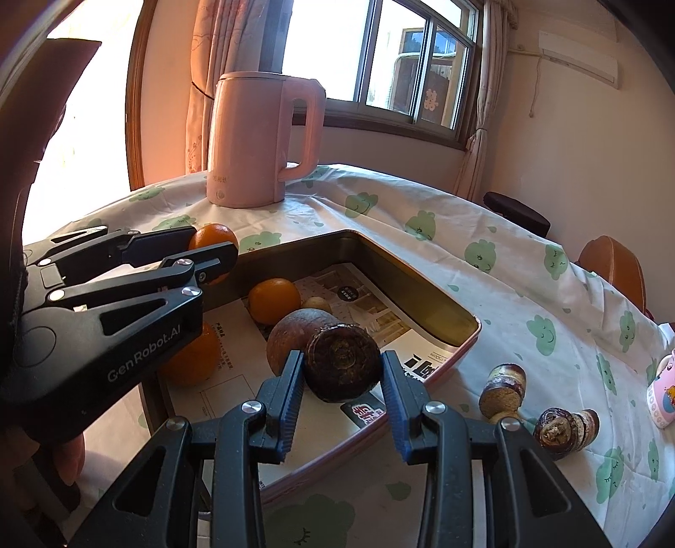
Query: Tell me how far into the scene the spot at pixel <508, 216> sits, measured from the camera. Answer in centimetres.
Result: It's 156.7cm away.
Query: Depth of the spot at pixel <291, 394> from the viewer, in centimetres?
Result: The spot at pixel <291, 394> sits about 8.7cm away.
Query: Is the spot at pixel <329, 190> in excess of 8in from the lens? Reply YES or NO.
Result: YES
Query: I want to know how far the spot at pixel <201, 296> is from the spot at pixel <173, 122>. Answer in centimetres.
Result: About 103.3cm.
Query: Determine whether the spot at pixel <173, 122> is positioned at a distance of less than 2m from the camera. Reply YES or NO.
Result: YES
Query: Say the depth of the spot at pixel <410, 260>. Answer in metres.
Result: About 0.295m from the camera.
